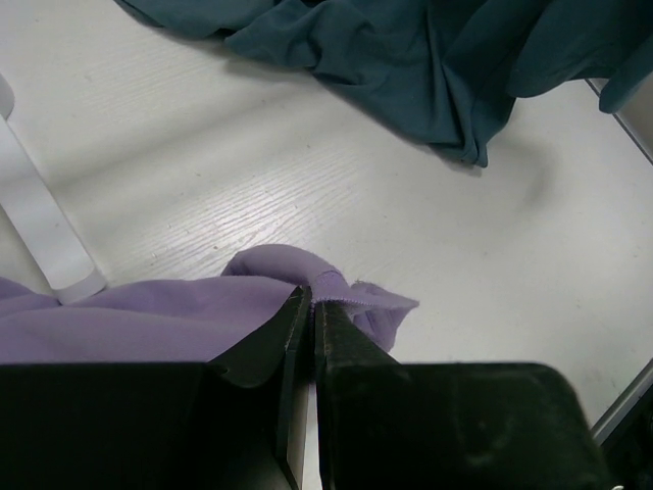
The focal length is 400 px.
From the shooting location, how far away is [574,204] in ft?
1.397

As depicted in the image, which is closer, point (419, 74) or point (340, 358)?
point (340, 358)

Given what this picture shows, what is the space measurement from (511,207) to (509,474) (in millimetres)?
416

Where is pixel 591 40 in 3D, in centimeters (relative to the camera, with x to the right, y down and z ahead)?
(20.7, -16.6, 31.2)

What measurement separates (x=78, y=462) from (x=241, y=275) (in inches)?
9.68

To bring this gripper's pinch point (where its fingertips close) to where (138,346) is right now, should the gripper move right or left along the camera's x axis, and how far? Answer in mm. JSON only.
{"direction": "left", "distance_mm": 110}

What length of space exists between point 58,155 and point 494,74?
1.296 ft

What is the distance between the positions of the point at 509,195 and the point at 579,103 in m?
0.179

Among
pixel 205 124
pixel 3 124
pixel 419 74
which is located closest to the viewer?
pixel 3 124

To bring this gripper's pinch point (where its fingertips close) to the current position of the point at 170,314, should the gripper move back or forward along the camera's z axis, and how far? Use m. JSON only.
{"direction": "forward", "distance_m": 0.103}

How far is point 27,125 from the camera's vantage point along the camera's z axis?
0.305 meters

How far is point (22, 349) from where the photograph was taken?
23.3 centimetres

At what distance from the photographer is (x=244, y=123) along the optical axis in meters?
0.354

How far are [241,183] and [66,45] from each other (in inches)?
7.34

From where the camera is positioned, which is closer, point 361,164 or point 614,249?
point 361,164

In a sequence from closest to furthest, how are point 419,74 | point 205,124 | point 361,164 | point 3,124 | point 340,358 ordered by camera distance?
point 340,358 → point 3,124 → point 205,124 → point 361,164 → point 419,74

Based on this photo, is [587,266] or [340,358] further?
[587,266]

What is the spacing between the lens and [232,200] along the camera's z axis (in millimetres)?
330

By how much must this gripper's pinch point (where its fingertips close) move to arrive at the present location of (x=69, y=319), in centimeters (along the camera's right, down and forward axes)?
(-14.9, 2.5, 8.7)

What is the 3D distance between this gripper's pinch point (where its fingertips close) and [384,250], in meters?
0.211

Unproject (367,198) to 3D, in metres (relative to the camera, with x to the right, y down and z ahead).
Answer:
(0.035, -0.047, 0.363)

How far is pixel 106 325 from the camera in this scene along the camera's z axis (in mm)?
241

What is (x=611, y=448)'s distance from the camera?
0.350 meters

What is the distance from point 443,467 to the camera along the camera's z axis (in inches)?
1.13

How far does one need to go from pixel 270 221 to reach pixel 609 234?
36.4cm

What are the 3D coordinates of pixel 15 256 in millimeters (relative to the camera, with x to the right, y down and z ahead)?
(-220, 4, 277)

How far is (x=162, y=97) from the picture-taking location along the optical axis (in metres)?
0.340
